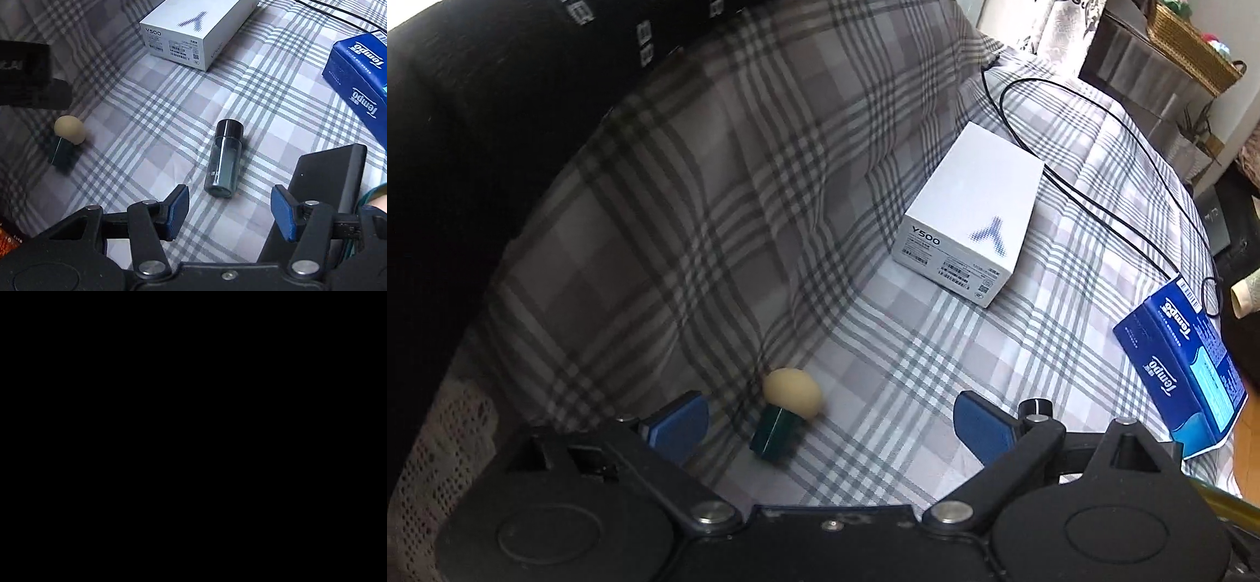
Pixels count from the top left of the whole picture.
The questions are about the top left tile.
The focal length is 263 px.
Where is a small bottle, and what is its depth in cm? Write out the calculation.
Pixel: (224, 157)
Edge pixels: (218, 197), (232, 119)
Apparent size = √((232 - 218)² + (197 - 119)²) = 79 px
True size ≈ 7.2 cm
Distance from the camera = focal length × true size / apparent size = 263 × 7.2 / 79 = 24.0 cm
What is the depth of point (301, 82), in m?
0.303
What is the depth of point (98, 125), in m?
0.270
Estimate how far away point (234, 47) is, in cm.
33.6
